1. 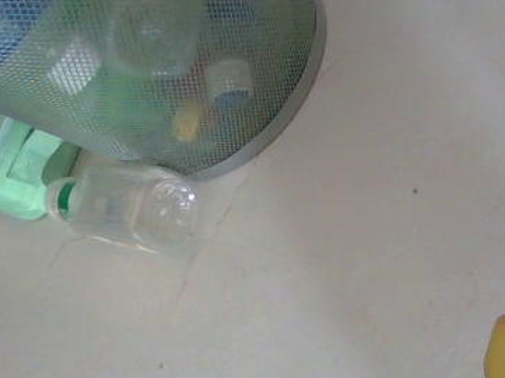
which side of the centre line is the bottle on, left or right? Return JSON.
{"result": "left"}
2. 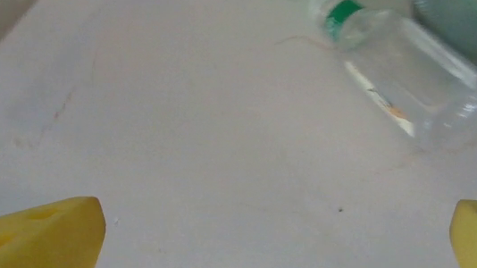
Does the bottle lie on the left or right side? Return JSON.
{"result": "right"}
